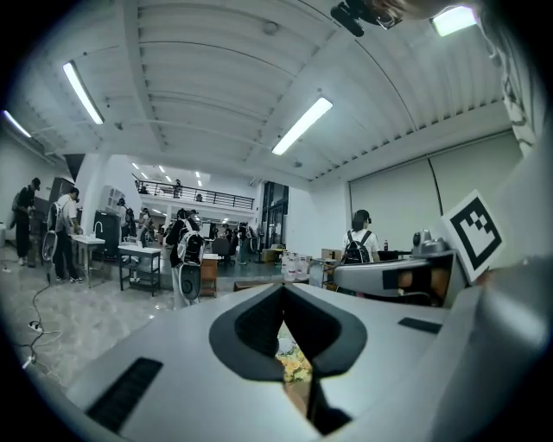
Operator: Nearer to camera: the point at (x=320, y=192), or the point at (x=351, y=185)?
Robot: The point at (x=351, y=185).
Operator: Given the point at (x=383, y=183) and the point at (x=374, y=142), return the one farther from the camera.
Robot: The point at (x=383, y=183).
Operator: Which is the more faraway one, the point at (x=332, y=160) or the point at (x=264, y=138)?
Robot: The point at (x=332, y=160).
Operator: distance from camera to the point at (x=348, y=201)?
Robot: About 2.68 m.
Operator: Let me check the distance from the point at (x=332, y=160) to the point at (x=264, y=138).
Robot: About 1.47 m.
